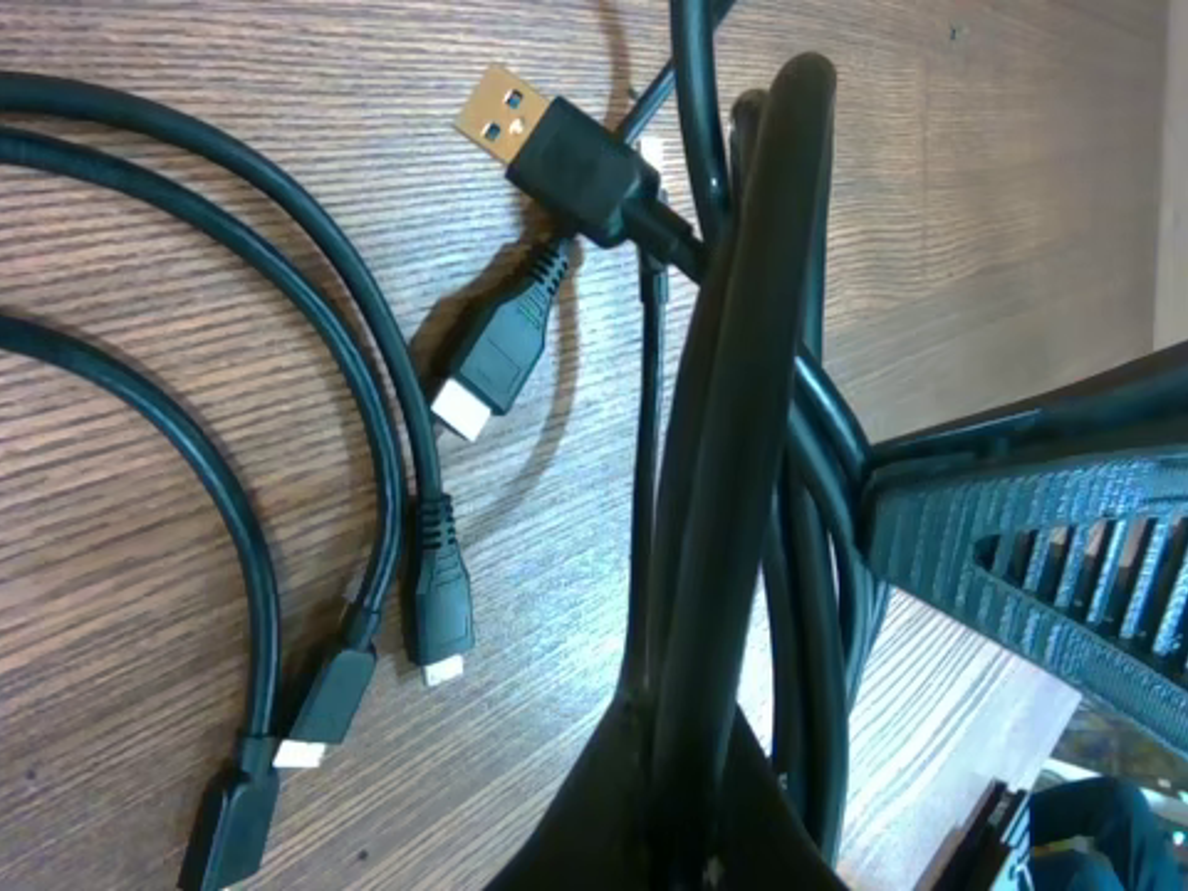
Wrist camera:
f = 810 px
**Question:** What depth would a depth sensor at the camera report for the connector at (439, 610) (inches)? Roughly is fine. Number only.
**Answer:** 7

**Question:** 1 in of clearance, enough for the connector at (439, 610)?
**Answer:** Yes

